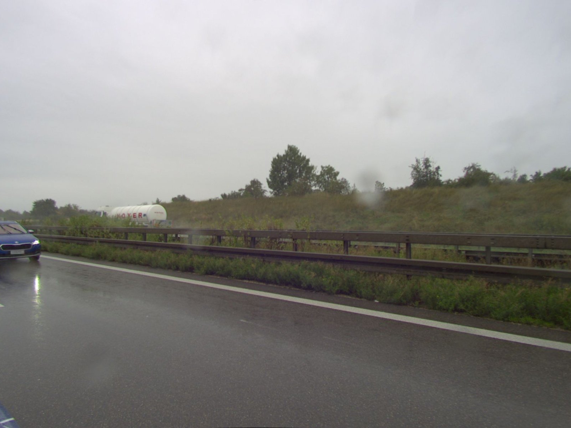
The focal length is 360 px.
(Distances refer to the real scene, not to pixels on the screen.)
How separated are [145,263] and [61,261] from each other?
13.3 feet

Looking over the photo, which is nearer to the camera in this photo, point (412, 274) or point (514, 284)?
point (514, 284)

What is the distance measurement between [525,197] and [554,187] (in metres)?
2.68

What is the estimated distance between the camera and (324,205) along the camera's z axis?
138ft

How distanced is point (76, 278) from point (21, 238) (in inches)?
142

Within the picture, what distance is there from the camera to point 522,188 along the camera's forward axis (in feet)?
106

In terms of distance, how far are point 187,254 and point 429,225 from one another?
24504 millimetres

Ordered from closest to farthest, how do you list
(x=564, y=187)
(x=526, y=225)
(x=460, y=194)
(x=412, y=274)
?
1. (x=412, y=274)
2. (x=526, y=225)
3. (x=564, y=187)
4. (x=460, y=194)

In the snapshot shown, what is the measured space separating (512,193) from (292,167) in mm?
37646

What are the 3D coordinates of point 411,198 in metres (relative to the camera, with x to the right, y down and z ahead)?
(12.71, -1.54, 37.15)

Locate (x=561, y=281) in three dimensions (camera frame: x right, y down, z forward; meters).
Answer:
(3.79, 0.91, 5.19)

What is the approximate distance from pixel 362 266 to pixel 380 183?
121 feet

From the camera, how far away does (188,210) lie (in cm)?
5778

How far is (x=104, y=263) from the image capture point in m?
12.2

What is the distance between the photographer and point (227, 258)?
30.8ft

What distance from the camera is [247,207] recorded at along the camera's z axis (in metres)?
50.1

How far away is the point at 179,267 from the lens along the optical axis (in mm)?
10293

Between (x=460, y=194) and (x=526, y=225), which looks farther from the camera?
(x=460, y=194)

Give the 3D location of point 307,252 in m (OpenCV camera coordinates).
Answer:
(0.49, 0.86, 8.21)

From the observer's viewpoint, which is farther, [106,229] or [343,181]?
[343,181]

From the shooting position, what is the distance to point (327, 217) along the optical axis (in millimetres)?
38194

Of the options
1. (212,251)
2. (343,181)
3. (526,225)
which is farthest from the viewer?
(343,181)

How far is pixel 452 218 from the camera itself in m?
30.5
